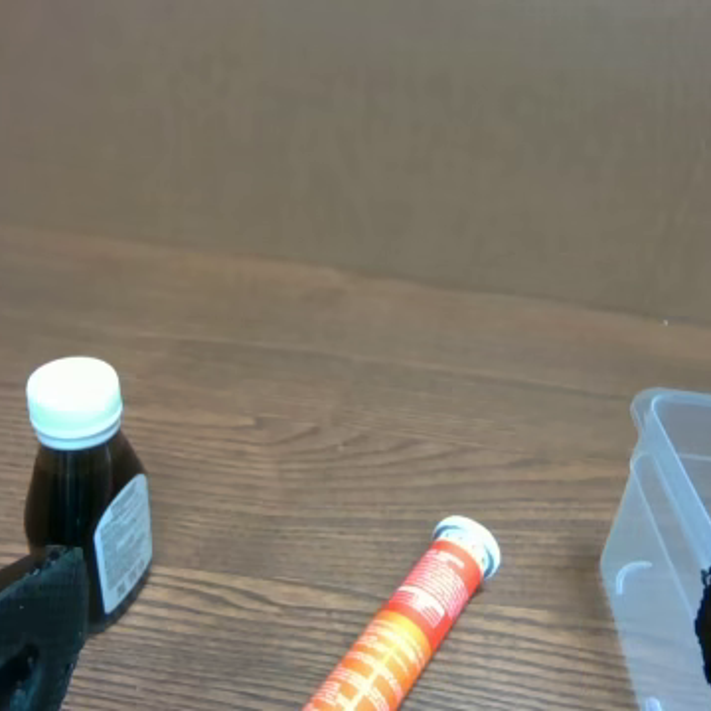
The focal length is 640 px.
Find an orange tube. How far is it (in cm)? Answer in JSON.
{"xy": [374, 678], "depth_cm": 22.8}
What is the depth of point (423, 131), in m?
0.55
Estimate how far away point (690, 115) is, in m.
0.53
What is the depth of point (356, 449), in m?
0.39
